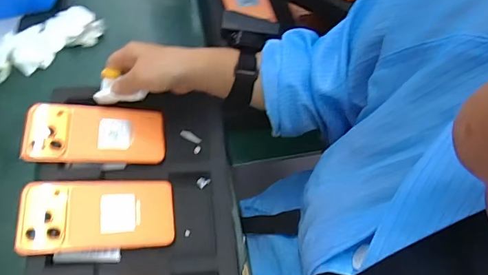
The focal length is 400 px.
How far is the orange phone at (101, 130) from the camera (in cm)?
49.6
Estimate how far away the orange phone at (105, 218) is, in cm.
44.4
